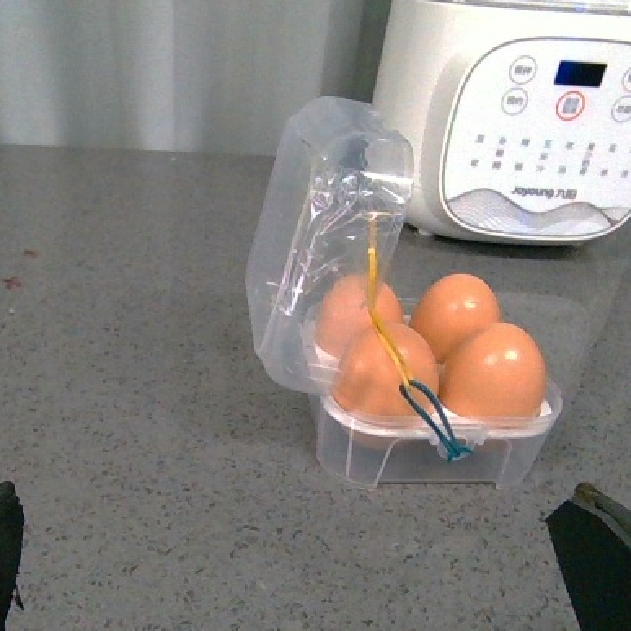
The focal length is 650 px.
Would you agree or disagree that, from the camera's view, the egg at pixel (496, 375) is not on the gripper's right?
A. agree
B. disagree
B. disagree
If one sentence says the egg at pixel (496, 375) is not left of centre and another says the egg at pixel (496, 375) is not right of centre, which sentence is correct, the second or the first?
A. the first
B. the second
A. the first
